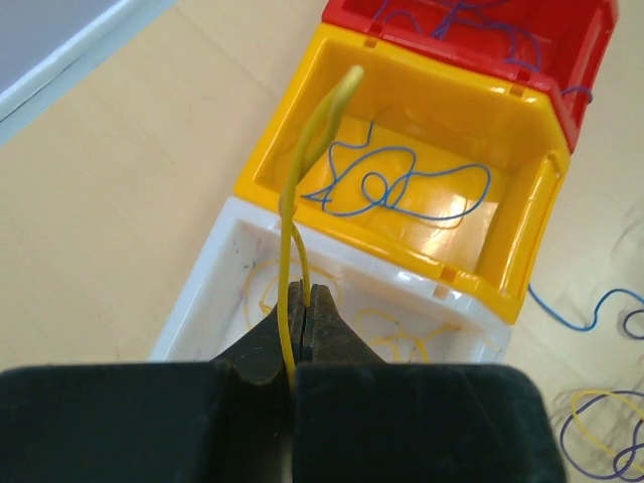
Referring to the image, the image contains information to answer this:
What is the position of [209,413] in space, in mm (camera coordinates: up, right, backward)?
(-15, -10, -35)

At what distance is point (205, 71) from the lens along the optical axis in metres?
0.32

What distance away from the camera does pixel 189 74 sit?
1.058 ft

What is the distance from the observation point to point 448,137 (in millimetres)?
272

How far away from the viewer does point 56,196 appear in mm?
306

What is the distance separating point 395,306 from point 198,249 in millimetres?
149

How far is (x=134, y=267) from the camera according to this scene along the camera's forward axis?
0.29 meters

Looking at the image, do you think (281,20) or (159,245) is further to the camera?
(281,20)

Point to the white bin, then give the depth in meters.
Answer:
(192, 308), 0.205 meters

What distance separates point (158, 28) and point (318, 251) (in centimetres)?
26.7

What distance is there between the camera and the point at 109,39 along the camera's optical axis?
1.109 feet

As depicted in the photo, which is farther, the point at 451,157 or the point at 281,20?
the point at 281,20

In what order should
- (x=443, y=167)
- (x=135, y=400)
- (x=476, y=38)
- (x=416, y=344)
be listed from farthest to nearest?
(x=476, y=38) → (x=443, y=167) → (x=416, y=344) → (x=135, y=400)

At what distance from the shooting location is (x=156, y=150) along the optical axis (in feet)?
1.02

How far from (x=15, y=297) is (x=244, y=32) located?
0.901 feet

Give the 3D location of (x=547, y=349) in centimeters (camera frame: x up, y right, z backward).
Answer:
(-6.9, 15.1, -26.4)

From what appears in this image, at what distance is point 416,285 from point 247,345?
0.13 m

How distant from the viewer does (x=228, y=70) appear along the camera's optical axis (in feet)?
1.05

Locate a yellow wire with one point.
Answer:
(289, 192)
